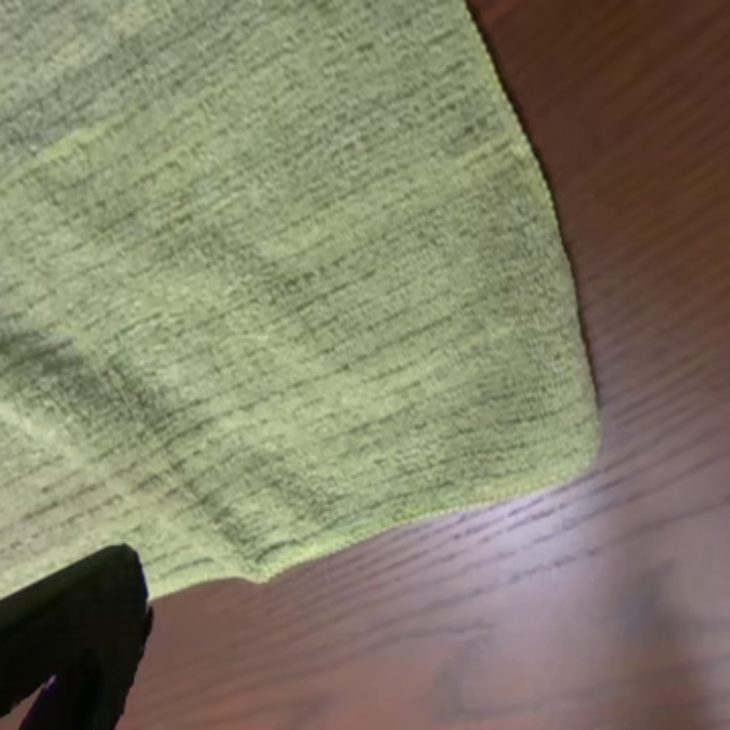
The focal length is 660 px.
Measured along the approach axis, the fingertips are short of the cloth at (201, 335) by 4.6 inches.
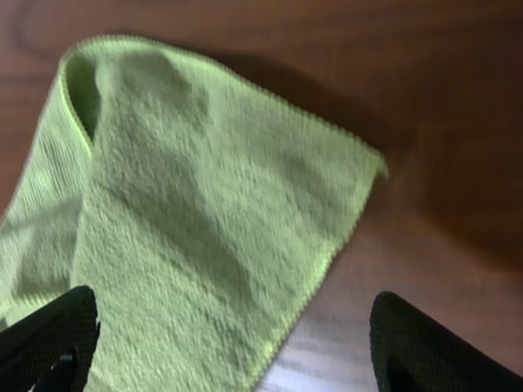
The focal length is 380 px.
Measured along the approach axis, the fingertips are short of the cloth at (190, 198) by 2.7 inches.
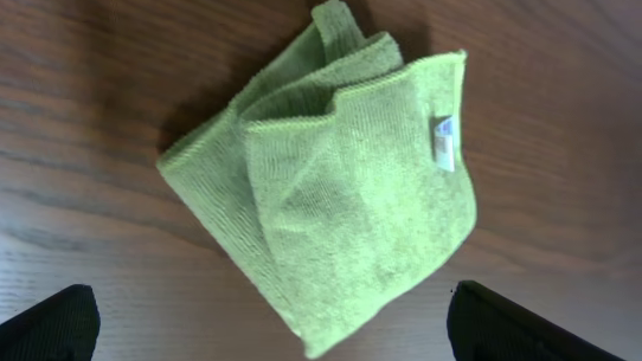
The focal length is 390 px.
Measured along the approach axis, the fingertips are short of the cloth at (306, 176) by 3.5 inches.
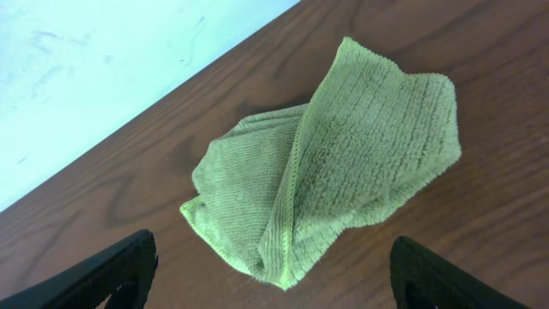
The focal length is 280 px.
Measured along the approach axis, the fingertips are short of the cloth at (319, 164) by 2.6 inches.
